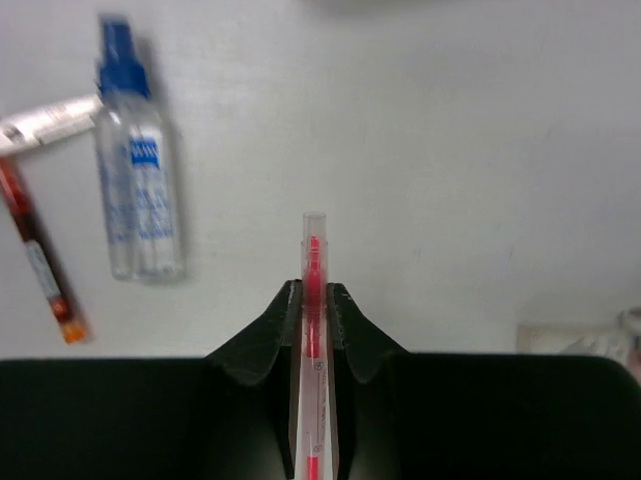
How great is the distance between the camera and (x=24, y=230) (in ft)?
0.69

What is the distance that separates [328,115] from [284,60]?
0.121 ft

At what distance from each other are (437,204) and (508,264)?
0.175 feet

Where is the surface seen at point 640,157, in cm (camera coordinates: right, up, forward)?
(17.8, 4.6, 22.7)

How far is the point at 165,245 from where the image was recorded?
202 millimetres

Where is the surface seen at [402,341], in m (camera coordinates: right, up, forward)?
(0.046, -0.057, 0.232)

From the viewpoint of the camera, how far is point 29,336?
223 mm

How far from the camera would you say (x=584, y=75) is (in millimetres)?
221

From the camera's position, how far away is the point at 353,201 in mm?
223

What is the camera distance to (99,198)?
0.22m

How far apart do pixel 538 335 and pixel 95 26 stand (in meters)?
0.29

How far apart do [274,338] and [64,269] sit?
0.18m

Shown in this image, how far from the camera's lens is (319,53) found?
0.21 metres

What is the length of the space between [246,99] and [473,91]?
0.12 m

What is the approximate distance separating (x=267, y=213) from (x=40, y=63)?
14.3 centimetres

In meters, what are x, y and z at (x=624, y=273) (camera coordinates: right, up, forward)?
(0.174, -0.019, 0.233)

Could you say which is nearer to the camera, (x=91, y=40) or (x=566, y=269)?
(x=91, y=40)

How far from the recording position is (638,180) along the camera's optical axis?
228 millimetres

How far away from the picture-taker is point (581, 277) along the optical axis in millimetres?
232
